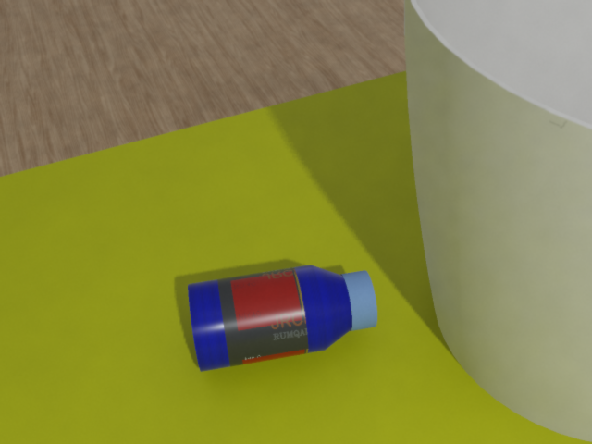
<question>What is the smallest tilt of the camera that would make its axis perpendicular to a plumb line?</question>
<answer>around 44 deg</answer>
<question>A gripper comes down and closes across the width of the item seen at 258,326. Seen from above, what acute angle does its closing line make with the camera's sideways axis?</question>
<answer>around 81 deg</answer>
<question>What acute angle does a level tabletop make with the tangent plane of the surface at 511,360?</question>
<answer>around 78 deg</answer>
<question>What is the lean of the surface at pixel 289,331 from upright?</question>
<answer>around 27 deg</answer>
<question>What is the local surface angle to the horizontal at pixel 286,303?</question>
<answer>around 27 deg</answer>
